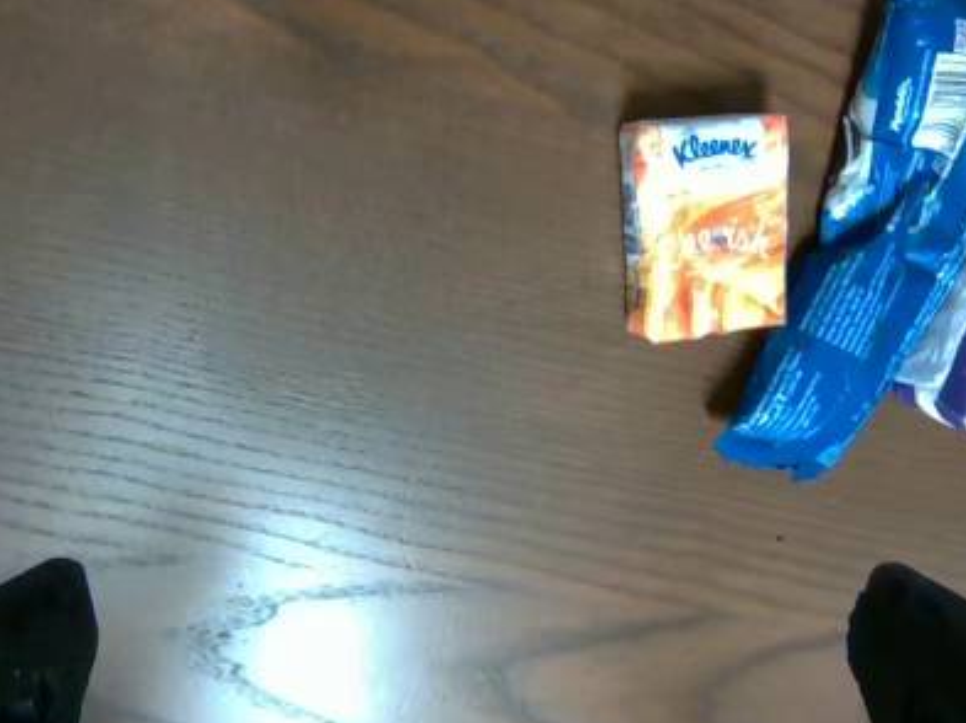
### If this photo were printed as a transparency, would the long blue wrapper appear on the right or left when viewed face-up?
right

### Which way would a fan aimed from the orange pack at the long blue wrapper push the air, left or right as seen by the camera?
right

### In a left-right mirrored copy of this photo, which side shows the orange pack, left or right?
left

